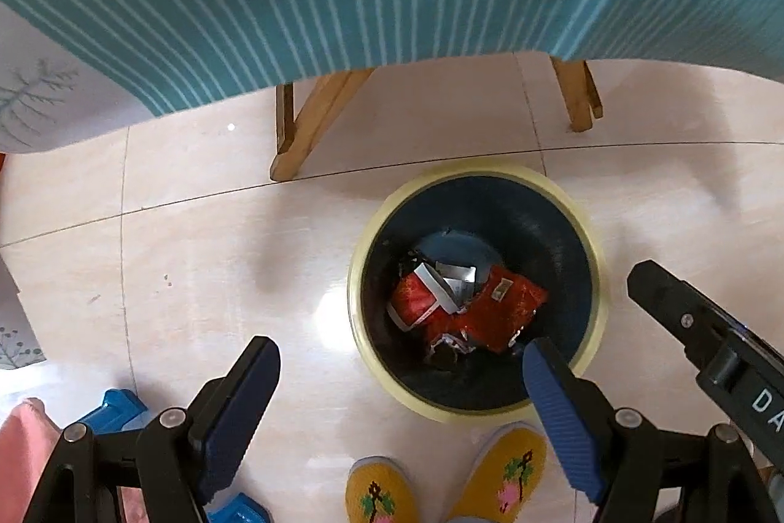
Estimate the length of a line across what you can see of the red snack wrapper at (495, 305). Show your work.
Actual size ≈ 8.3 cm
Edges: (478, 293), (524, 327)
Size in the image = √((524 - 478)² + (327 - 293)²) = 57 px
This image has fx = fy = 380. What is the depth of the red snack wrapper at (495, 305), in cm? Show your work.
Depth = focal length · actual size / size in the image = 380 · 8.3 / 57 = 55.3 cm
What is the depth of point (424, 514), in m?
0.58
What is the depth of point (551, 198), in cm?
36.7
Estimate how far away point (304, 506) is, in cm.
57.9
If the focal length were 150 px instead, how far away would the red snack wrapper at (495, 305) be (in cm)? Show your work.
Depth = focal length · actual size / size in the image = 150 · 8.3 / 57 = 21.8 cm
